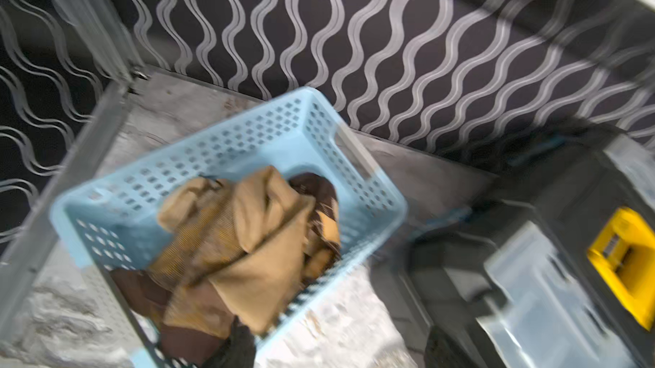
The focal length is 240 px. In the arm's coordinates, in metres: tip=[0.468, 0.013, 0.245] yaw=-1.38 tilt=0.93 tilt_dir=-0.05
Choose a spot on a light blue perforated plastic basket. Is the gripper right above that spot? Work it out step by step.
Light blue perforated plastic basket: at (291, 133)
Where the gripper would land: (292, 328)
Offset right in the picture ≈ -0.014 m
Offset up in the picture ≈ 0.258 m
Picture right, in the arm's axes = (cos(yaw), sin(yaw)) = (cos(-1.38), sin(-1.38)) = (0.190, -0.982)
Picture up, in the arm's axes = (-sin(yaw), cos(yaw)) = (0.982, 0.190)
Move = offset right × picture right + offset up × picture up = -0.014 × (0.190, -0.982) + 0.258 × (0.982, 0.190) = (0.251, 0.063) m
Goal = tip + move = (0.468, 0.013) + (0.251, 0.063) = (0.719, 0.076) m
Length of the move = √(0.251² + 0.063²) = 0.259 m
Lined up (within 0.02 m)? 0.259 ≥ 0.02, so no
